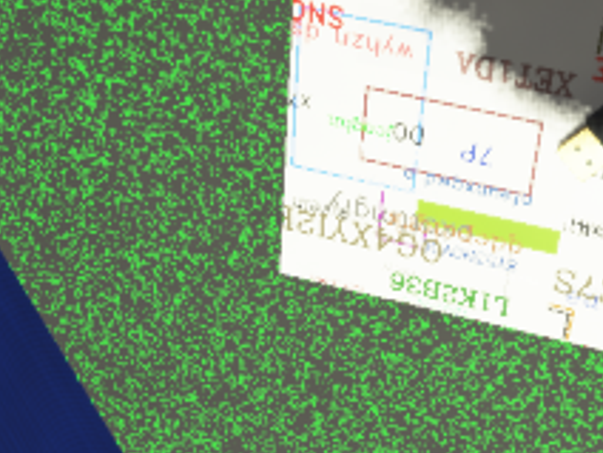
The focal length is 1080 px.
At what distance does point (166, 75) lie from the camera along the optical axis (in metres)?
0.408

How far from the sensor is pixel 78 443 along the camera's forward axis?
0.707 meters

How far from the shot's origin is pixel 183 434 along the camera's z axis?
47.5 cm

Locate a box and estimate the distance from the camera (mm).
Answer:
[516, 64], 306 mm

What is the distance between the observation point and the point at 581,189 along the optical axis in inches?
12.29

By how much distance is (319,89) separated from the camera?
1.090ft
